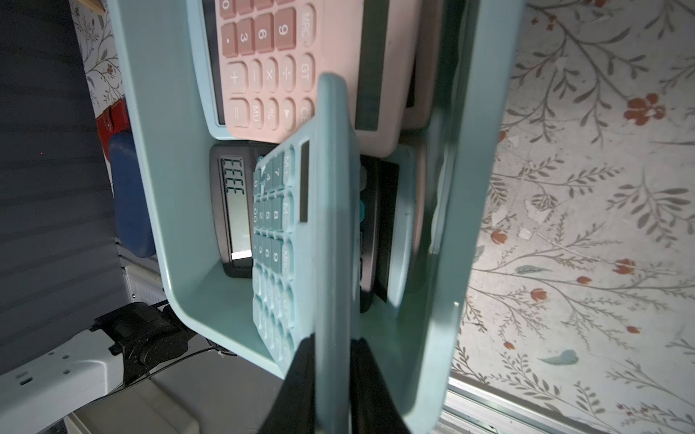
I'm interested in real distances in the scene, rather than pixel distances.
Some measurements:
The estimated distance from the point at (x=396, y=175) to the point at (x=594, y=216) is 0.163 m.
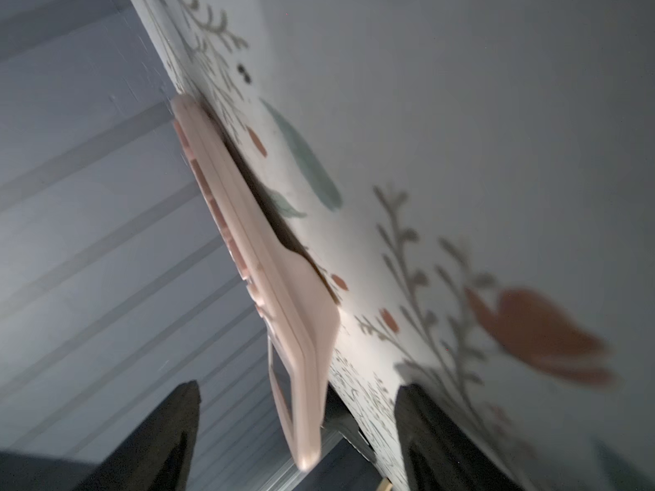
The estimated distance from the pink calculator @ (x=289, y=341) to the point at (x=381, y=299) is 0.039 m.
